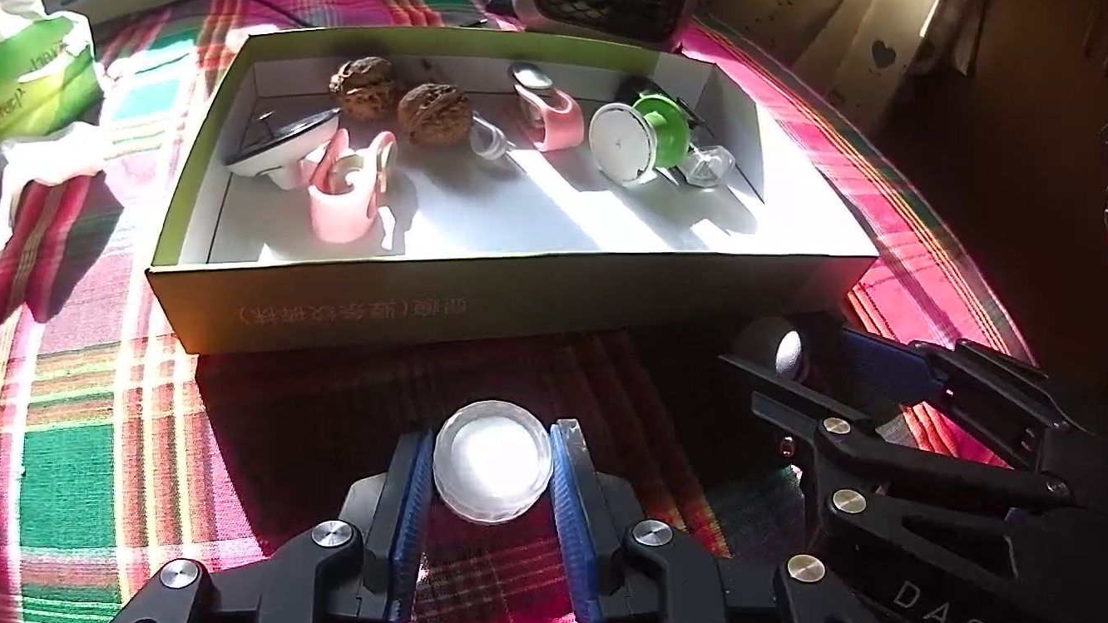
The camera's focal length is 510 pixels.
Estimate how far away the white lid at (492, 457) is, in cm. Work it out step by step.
Actual size ≈ 2.9 cm
Edge pixels: (492, 400), (492, 524)
Apparent size = 524 - 400 = 124 px
Distance from the camera = focal length × actual size / apparent size = 510 × 2.9 / 124 = 11.9 cm
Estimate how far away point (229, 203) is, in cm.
16.4
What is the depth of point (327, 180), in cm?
16.1
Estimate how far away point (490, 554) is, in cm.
11.3
